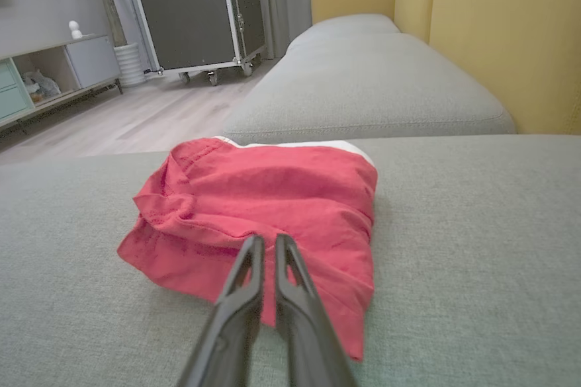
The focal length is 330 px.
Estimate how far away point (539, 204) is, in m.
0.252
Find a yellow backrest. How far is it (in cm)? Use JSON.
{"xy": [560, 26], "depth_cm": 46.4}
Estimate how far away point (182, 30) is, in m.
2.470
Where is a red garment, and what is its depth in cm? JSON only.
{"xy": [225, 194], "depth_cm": 22.8}
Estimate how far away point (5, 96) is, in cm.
194.3
